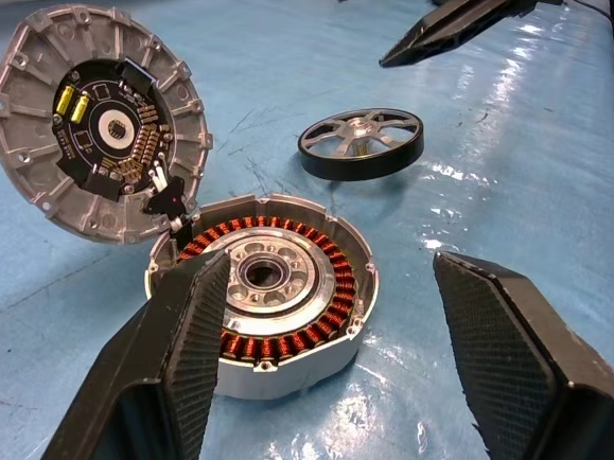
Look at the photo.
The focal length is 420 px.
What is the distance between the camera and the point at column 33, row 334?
Roughly 17.4 centimeters from the viewpoint.

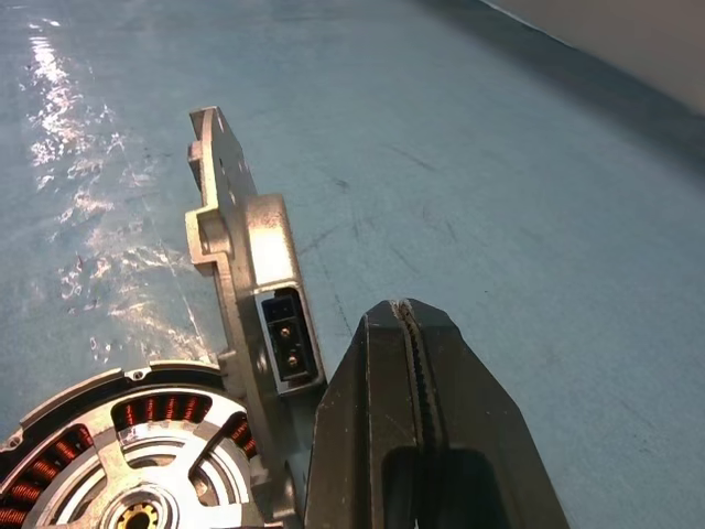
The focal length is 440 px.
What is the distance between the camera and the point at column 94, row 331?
Roughly 17.9 centimeters from the viewpoint.

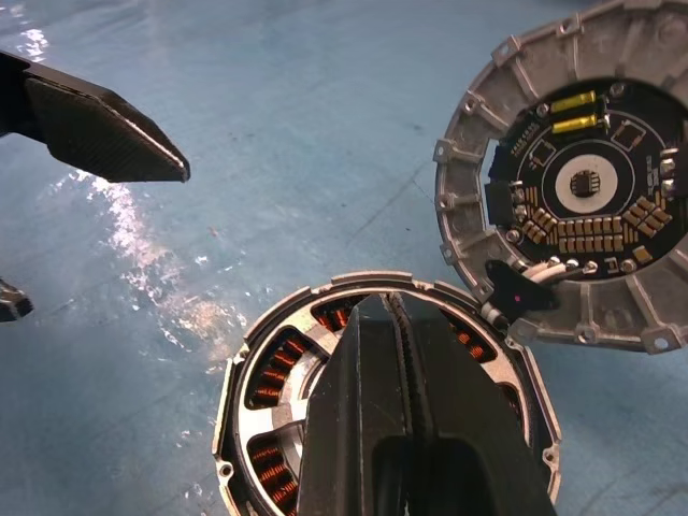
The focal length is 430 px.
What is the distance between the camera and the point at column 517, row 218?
Roughly 12.9 centimeters from the viewpoint.

